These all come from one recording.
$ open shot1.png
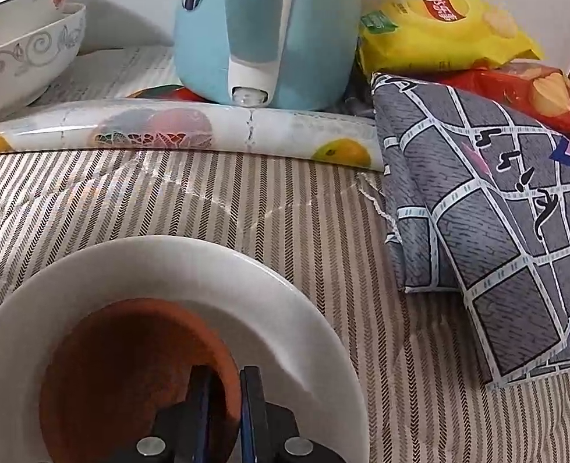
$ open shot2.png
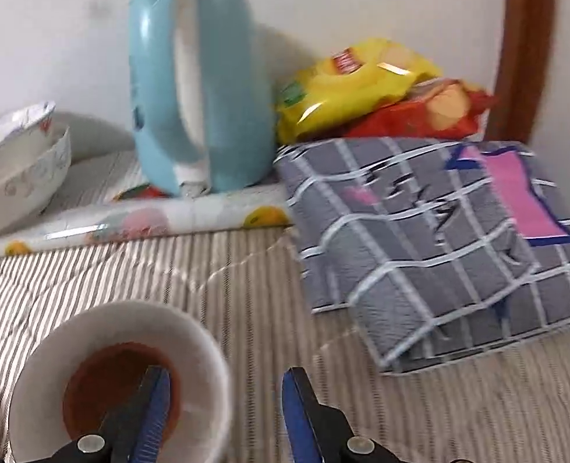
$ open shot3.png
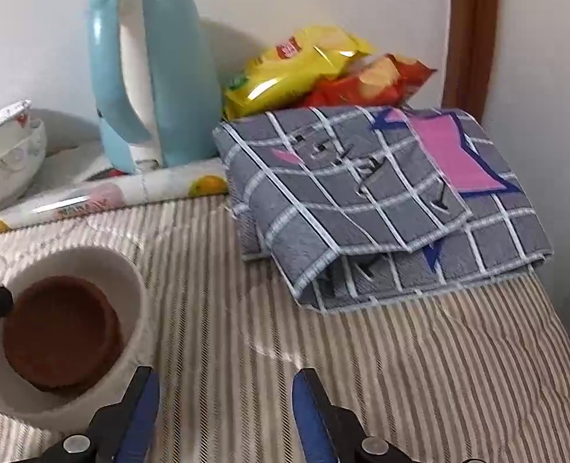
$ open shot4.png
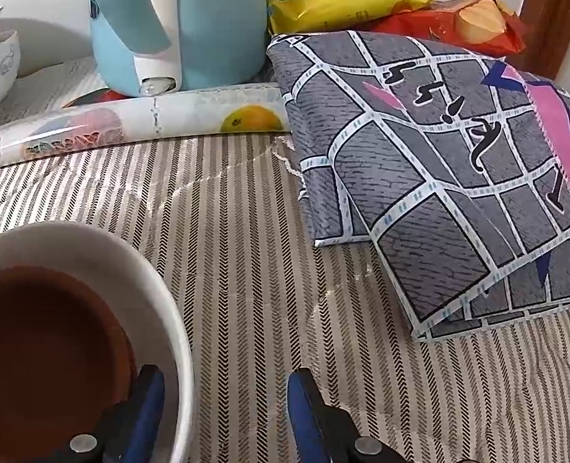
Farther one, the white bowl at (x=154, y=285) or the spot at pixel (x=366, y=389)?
From the camera's viewpoint, the farther of the white bowl at (x=154, y=285) and the spot at pixel (x=366, y=389) is the spot at pixel (x=366, y=389).
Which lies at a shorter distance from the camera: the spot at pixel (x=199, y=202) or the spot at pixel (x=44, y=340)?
Of the spot at pixel (x=199, y=202) and the spot at pixel (x=44, y=340), nearest the camera position is the spot at pixel (x=44, y=340).
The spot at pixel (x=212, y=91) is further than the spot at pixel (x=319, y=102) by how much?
The additional distance from the camera to the spot at pixel (x=212, y=91), beyond the spot at pixel (x=319, y=102), is 53 mm.
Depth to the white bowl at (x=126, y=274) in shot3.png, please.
Judging by eye, the white bowl at (x=126, y=274) in shot3.png is 195 mm from the camera.
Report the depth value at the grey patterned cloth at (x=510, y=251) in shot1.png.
Measured from the camera, the grey patterned cloth at (x=510, y=251) in shot1.png is 140 mm away.
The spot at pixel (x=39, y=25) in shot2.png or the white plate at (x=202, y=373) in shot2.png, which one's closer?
Comparing how far the white plate at (x=202, y=373) in shot2.png and the spot at pixel (x=39, y=25) in shot2.png are from the camera, the nearer is the white plate at (x=202, y=373) in shot2.png.
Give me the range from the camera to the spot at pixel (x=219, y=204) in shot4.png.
Seen from the camera, the spot at pixel (x=219, y=204) in shot4.png lies at a depth of 197 mm.
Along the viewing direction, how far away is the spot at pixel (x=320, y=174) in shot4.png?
The camera's distance to the spot at pixel (x=320, y=174) in shot4.png comes out to 180 mm.
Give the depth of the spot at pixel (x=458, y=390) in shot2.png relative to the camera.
The camera sees the spot at pixel (x=458, y=390) in shot2.png at a depth of 204 mm.
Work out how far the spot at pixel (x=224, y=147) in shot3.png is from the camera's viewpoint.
The spot at pixel (x=224, y=147) in shot3.png appears at a camera distance of 292 mm.
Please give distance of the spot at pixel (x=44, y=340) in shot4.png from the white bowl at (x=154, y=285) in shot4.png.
The actual distance between the spot at pixel (x=44, y=340) in shot4.png and the white bowl at (x=154, y=285) in shot4.png is close to 48 mm.
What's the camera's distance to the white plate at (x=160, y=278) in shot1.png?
The distance between the lens and the white plate at (x=160, y=278) in shot1.png is 112 mm.
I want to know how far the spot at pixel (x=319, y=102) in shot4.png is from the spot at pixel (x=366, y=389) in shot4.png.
From the spot at pixel (x=319, y=102) in shot4.png to the spot at pixel (x=366, y=389) in shot4.png it is 134 mm.
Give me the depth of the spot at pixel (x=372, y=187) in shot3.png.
The spot at pixel (x=372, y=187) in shot3.png appears at a camera distance of 285 mm.
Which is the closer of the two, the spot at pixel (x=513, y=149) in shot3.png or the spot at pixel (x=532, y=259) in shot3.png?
Between the spot at pixel (x=513, y=149) in shot3.png and the spot at pixel (x=532, y=259) in shot3.png, the one that comes first in depth is the spot at pixel (x=532, y=259) in shot3.png.
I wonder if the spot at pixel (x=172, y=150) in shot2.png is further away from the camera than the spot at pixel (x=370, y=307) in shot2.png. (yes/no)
yes
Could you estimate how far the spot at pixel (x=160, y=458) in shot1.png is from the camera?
The camera's distance to the spot at pixel (x=160, y=458) in shot1.png comes out to 62 mm.
